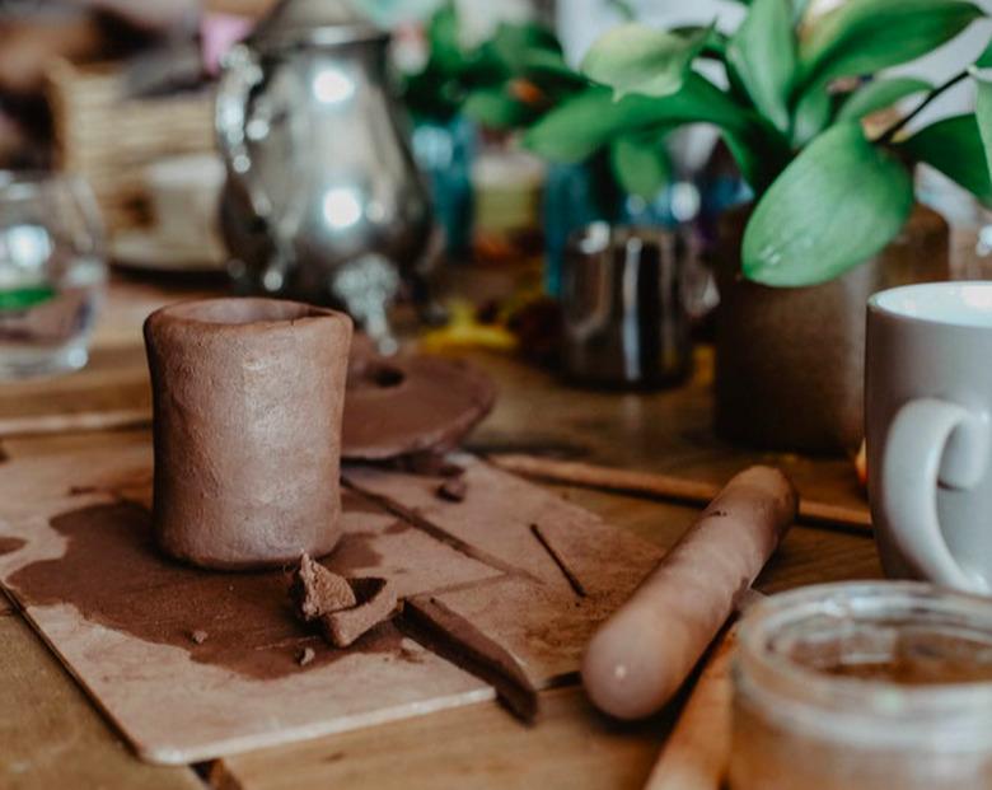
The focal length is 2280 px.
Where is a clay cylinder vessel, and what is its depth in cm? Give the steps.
Location: (247, 429)
Edges: (244, 566), (247, 299)
Apparent span = sqrt((247 - 244)^2 + (566 - 299)^2) = 267 px
Real span: about 10.6 cm
Distance = focal length * real span / apparent span = 2280 * 10.6 / 267 = 90.5 cm
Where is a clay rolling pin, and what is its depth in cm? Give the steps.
Location: (687, 597)
Edges: (600, 709), (784, 475)
Apparent span = sqrt((784 - 600)^2 + (709 - 475)^2) = 298 px
Real span: about 10.5 cm
Distance = focal length * real span / apparent span = 2280 * 10.5 / 298 = 80.3 cm
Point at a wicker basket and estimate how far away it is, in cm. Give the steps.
Location: (121, 134)
Edges: (48, 98), (214, 149)
Apparent span = sqrt((214 - 48)^2 + (149 - 98)^2) = 174 px
Real span: about 12.8 cm
Distance = focal length * real span / apparent span = 2280 * 12.8 / 174 = 167.7 cm
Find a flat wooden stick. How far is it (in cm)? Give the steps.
Location: (660, 487)
Edges: (489, 457), (870, 518)
Apparent span = sqrt((870 - 489)^2 + (518 - 457)^2) = 386 px
Real span: about 17.3 cm
Distance = focal length * real span / apparent span = 2280 * 17.3 / 386 = 102.2 cm
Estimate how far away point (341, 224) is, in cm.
129.8
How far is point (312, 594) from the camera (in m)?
0.857
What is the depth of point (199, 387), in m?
0.901
